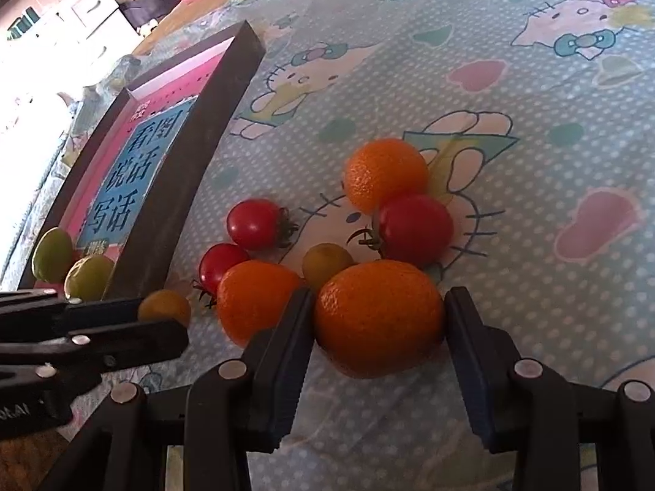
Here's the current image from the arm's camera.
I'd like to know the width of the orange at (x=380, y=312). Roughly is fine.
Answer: Approximately 4 centimetres.
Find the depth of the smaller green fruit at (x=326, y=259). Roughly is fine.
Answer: Approximately 16 centimetres.
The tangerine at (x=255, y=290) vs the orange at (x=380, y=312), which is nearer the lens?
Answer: The orange.
